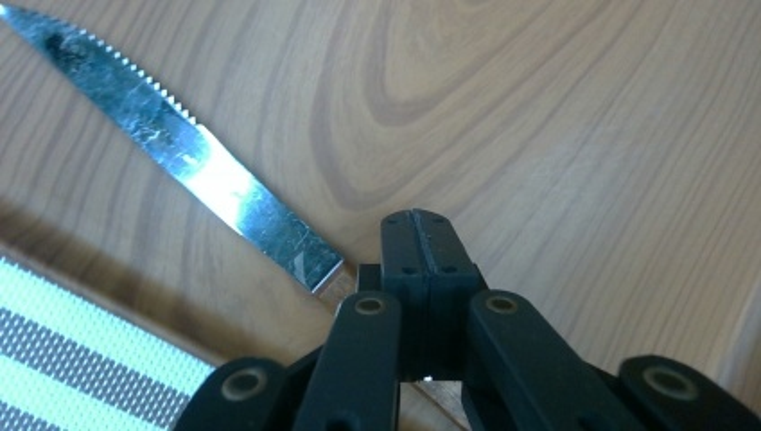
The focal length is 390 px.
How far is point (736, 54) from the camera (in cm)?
12.7
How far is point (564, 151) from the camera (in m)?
0.120
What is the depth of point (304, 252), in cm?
11.0
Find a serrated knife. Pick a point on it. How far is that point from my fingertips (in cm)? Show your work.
Where the fingertips would meet: at (413, 241), depth ≈ 11.4 cm
Serrated knife: at (183, 153), depth ≈ 10.5 cm
Ahead = object depth − fingertip depth = 10.5 − 11.4 = -0.9 cm
Right of the fingertips ≈ -6.3 cm
Down from the fingertips ≈ -2.4 cm
Straight-line distance = √(ahead² + right² + down²) = √((-0.9)² + (-6.3)² + (-2.4)²) = 6.8 cm
